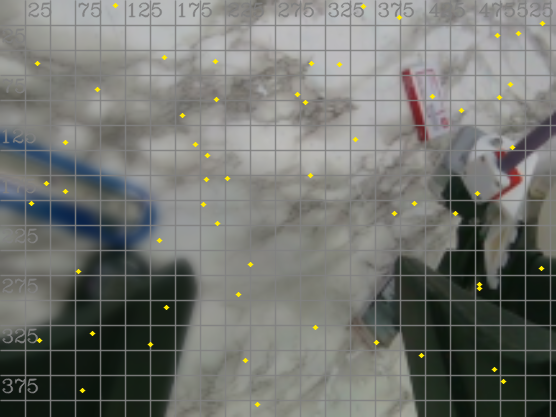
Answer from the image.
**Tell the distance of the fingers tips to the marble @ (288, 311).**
17.7 centimeters.

